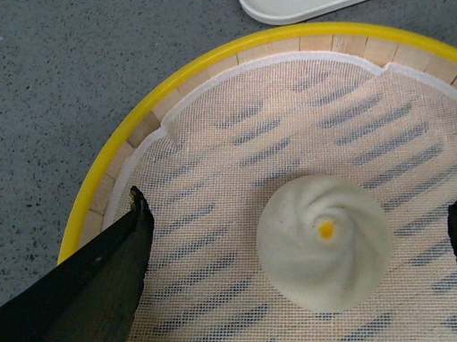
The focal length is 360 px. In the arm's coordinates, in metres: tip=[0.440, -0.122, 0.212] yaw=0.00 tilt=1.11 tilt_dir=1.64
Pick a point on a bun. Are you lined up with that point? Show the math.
Bun: at (325, 241)
Spot straight below the gripper: (299, 257)
Offset right in the picture ≈ 0.010 m
Offset up in the picture ≈ 0.005 m
Picture right, in the arm's axes = (cos(yaw), sin(yaw)) = (cos(0.00), sin(0.00)) = (1.000, 0.000)
Picture up, in the arm's axes = (-sin(yaw), cos(yaw)) = (0.000, 1.000)
Move = offset right × picture right + offset up × picture up = 0.010 × (1.000, 0.000) + 0.005 × (0.000, 1.000) = (0.010, 0.005) m
Target = tip + move = (0.440, -0.122) + (0.010, 0.005) = (0.450, -0.117) m
Length of the move = √(0.010² + 0.005²) = 0.011 m
Lined up (within 0.02 m)? 0.011 < 0.02, so yes
